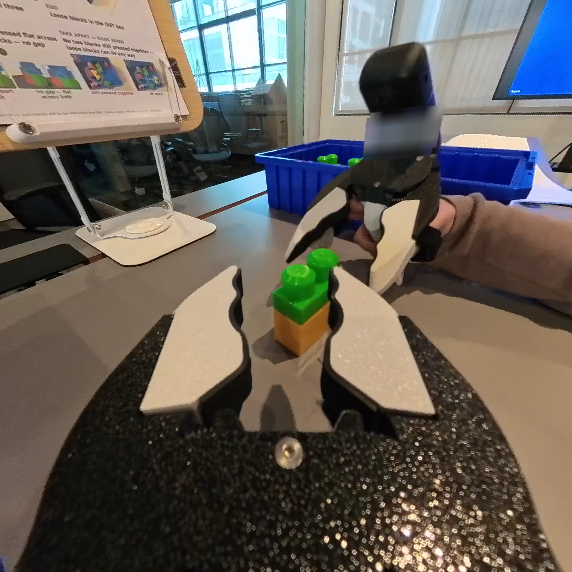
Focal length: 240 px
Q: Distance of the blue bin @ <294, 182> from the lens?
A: approx. 44.9 centimeters
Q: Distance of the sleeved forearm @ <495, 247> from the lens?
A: approx. 24.3 centimeters
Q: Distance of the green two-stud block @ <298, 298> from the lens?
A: approx. 18.4 centimeters
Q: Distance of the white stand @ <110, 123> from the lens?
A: approx. 32.5 centimeters
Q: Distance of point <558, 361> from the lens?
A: approx. 20.4 centimeters
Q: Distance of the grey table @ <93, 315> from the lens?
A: approx. 26.4 centimeters
